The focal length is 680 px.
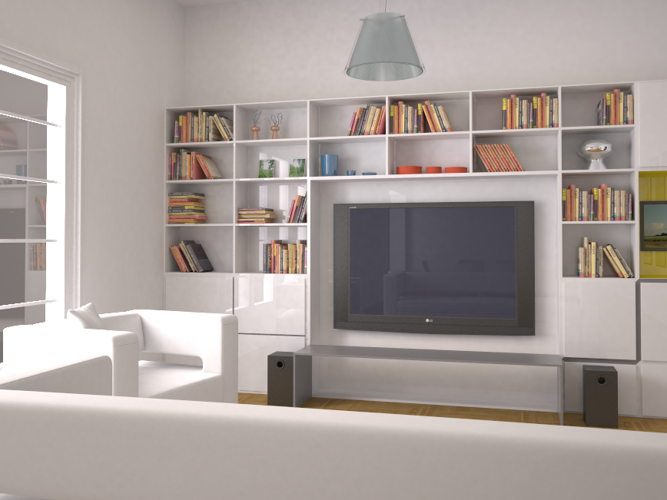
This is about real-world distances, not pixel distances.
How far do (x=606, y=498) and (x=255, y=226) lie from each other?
4731 mm

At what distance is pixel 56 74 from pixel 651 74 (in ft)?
14.6

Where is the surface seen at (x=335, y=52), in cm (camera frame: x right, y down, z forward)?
(2, -175, 599)

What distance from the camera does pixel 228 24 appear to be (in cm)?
625

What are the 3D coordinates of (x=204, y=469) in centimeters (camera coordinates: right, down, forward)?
(-33, 56, 176)

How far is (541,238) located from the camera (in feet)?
17.9

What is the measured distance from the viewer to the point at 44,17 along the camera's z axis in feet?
14.7

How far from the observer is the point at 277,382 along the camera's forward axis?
540 cm

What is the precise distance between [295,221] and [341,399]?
4.98ft

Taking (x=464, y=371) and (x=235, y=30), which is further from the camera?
(x=235, y=30)

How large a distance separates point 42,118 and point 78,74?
1.52 feet

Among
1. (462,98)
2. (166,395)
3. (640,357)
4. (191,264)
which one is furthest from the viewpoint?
(191,264)

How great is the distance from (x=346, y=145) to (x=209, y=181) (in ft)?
4.07

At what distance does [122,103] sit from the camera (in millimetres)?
5388

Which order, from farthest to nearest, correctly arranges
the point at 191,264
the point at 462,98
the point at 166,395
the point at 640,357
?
1. the point at 191,264
2. the point at 462,98
3. the point at 640,357
4. the point at 166,395

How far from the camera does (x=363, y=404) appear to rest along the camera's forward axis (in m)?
5.44

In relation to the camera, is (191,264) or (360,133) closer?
(360,133)

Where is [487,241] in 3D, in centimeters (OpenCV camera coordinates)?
(125, -7, 550)

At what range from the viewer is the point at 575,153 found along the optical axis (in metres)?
5.39

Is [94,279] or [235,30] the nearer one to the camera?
[94,279]

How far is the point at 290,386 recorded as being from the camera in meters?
5.37

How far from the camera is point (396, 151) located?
5.77 metres

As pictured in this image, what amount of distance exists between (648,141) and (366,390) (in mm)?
2979
